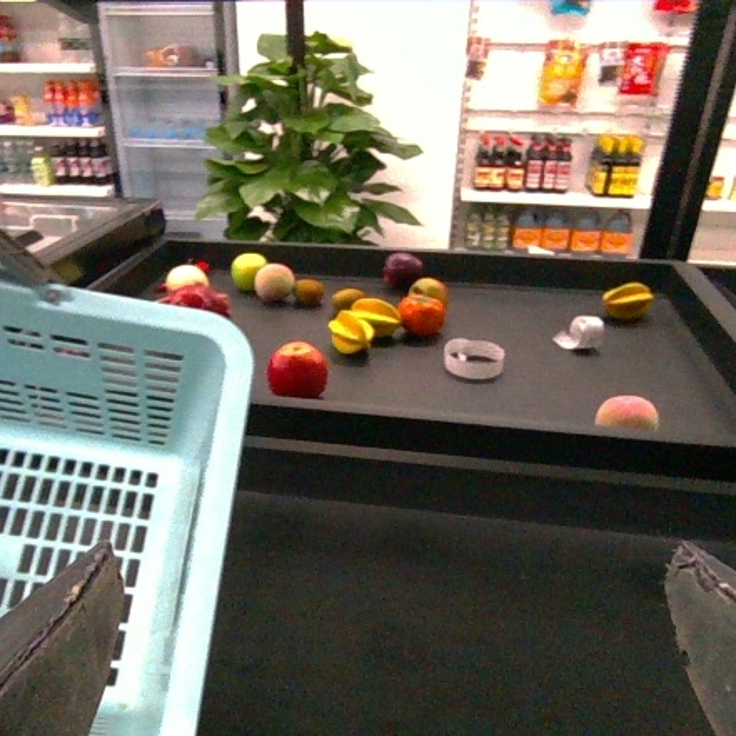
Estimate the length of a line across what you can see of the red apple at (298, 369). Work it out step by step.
Real span ≈ 9.0 cm
Endpoints: (267, 369), (327, 369)
Span in pixels = 327 − 267 = 60 px
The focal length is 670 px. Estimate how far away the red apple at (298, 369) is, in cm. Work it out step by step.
Distance from the camera = focal length × real span ÷ span in pixels = 670 × 9.0 ÷ 60 = 100.5 cm
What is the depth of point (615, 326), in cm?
117.6
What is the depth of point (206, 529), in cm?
38.3
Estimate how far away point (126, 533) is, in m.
0.574
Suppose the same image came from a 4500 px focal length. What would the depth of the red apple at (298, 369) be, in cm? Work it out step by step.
Distance from the camera = focal length × real span ÷ span in pixels = 4500 × 9.0 ÷ 60 = 675.0 cm
